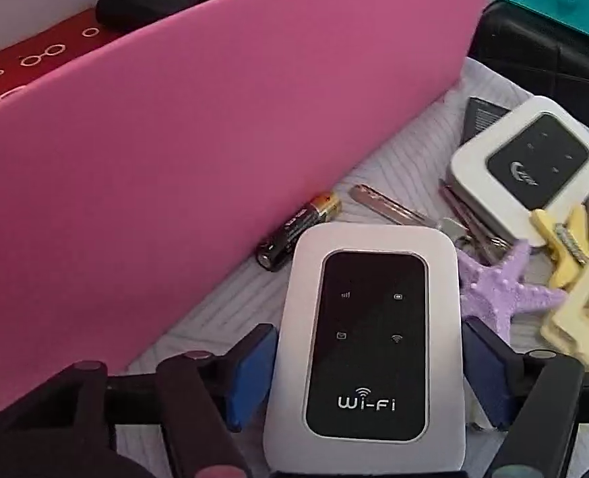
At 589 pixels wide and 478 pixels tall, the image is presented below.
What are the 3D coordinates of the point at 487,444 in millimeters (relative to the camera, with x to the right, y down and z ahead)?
(58, 65, 138)

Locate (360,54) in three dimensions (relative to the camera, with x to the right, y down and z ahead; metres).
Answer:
(0.022, -0.063, 0.163)

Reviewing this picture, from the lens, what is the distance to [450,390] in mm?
117

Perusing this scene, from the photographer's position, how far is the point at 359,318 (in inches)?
5.28

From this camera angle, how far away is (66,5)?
0.266 m

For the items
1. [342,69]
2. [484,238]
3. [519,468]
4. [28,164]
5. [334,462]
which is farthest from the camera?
[484,238]

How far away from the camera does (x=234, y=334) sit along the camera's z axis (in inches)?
6.87

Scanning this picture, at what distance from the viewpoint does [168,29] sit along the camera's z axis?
0.092 m

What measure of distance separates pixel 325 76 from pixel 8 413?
12.8 centimetres

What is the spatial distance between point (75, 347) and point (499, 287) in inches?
5.66

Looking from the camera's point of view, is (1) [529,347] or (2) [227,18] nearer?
(2) [227,18]

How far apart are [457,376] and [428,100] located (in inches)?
6.99

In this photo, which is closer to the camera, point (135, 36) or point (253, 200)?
point (135, 36)

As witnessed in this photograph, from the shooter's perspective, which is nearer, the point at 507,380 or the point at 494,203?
the point at 507,380

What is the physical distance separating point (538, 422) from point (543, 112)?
0.737 ft

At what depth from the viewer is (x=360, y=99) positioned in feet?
0.604

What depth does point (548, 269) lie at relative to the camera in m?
0.198

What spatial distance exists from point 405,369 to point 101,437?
78mm

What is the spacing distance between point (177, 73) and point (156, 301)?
0.253 ft

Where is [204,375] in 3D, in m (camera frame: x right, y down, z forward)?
(-0.019, 0.028, 0.099)

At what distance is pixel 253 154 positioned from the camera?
0.148 metres

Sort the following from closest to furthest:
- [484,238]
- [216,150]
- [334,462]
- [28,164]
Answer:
[28,164] < [334,462] < [216,150] < [484,238]

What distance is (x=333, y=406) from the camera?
4.69 inches
